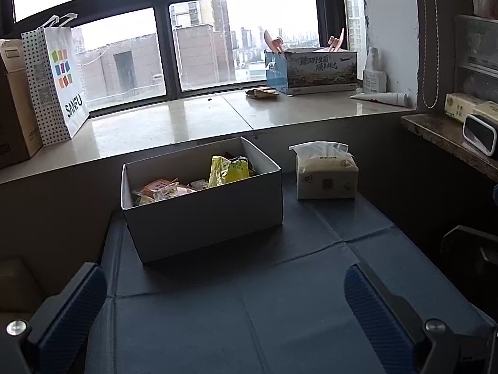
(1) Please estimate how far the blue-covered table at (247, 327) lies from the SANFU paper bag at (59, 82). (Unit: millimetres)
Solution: About 918 millimetres.
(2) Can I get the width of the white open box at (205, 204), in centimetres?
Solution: I'd say 28.5 centimetres.
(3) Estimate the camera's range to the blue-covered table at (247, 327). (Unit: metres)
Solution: About 0.371 metres.
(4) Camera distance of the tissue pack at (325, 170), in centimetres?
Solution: Looks like 59.3 centimetres.
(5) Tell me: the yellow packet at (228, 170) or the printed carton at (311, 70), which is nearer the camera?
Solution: The yellow packet, I think.
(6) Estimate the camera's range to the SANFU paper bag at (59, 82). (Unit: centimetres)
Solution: Estimated at 81.5 centimetres.
